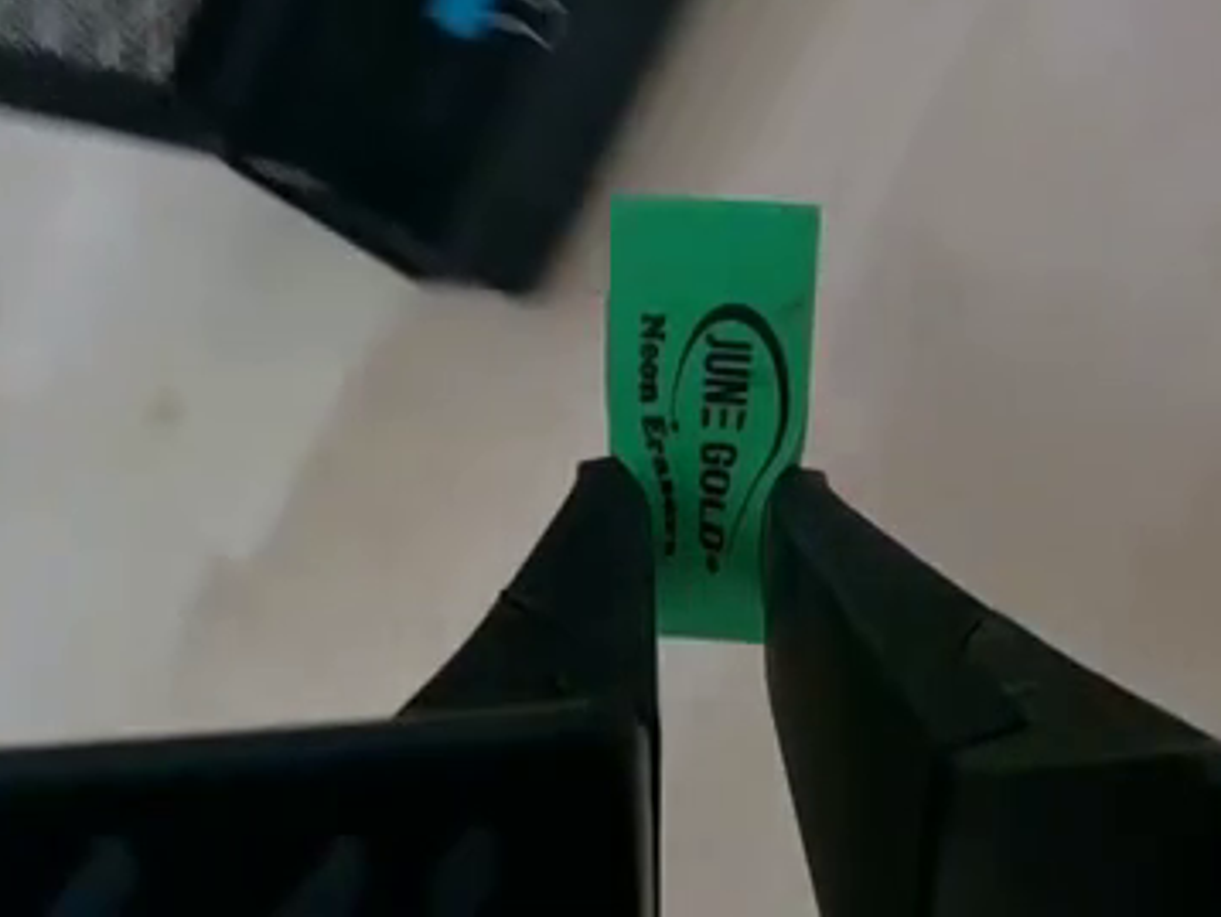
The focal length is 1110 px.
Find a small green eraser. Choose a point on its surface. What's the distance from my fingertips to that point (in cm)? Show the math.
Where the fingertips would meet: pixel (722, 508), depth ≈ 11.0 cm
Small green eraser: pixel (714, 386), depth ≈ 10.4 cm
Ahead = object depth − fingertip depth = 10.4 − 11.0 = -0.6 cm
Right of the fingertips ≈ -0.1 cm
Down from the fingertips ≈ -1.2 cm
Straight-line distance = √(ahead² + right² + down²) = √((-0.6)² + (-0.1)² + (-1.2)²) = 1.3 cm
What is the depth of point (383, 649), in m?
0.228
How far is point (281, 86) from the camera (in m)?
0.203
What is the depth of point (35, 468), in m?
0.268
